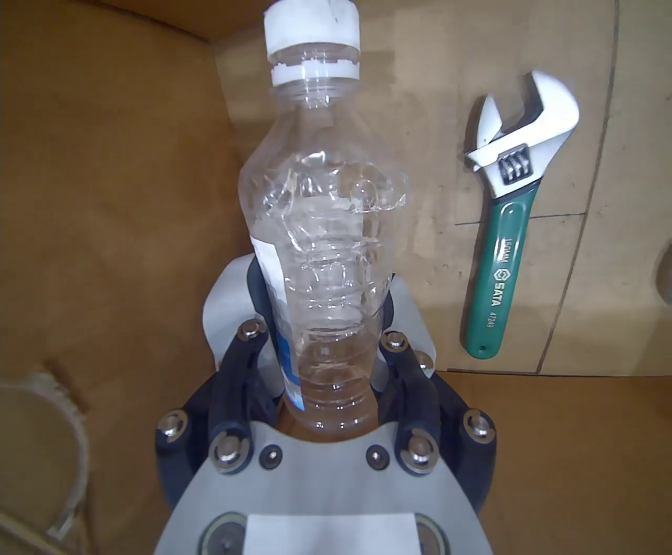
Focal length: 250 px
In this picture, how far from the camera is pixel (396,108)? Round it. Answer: 12 centimetres.
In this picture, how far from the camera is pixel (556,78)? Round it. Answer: 9 centimetres.
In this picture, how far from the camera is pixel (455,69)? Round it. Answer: 10 centimetres.
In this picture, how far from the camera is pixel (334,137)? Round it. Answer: 8 centimetres.
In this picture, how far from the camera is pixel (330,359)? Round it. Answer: 11 centimetres.
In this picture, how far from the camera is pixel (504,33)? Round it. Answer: 9 centimetres.
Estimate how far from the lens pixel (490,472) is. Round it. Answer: 6 centimetres.
